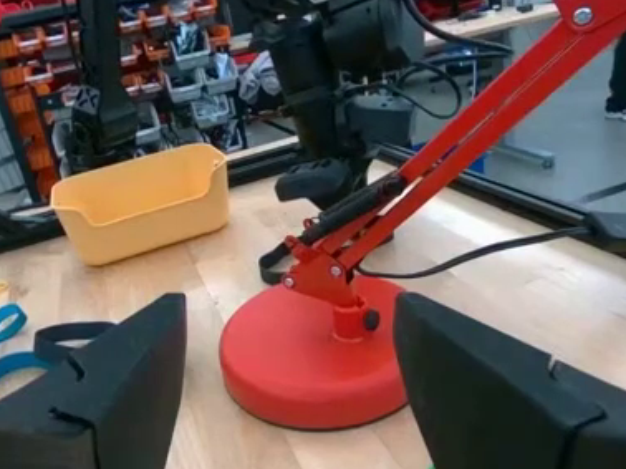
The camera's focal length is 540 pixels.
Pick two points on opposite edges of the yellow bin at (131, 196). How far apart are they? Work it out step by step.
Physical span ≈ 17.9 cm
Edge pixels: (65, 227), (226, 181)
Span in pixels = √((226 - 65)² + (227 - 181)²) = 167 px
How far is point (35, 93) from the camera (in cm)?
246.7
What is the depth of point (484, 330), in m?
0.085
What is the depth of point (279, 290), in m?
0.424
